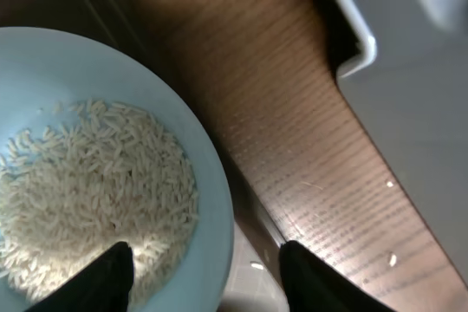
What's the left-right separation from the fingertips to the round bowl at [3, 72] (centimetres)? Roughly is fine.
Answer:
left: 6
Let me know the depth of the round bowl. Answer in centimetres. Roughly is fine. Digits only.
Answer:
9
